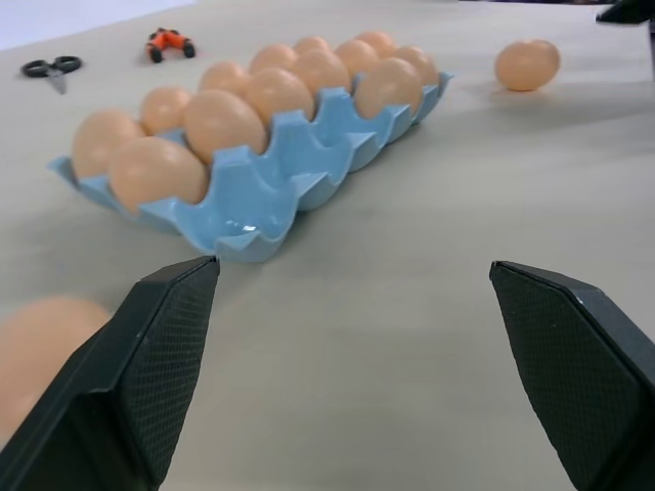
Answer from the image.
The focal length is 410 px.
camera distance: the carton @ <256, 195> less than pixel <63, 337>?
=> no
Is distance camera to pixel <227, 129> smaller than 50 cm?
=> yes
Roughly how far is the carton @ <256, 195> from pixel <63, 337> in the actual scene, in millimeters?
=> 100 mm
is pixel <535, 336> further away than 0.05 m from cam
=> yes
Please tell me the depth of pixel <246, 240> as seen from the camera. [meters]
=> 0.152 m
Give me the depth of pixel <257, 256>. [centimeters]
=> 16.8 cm
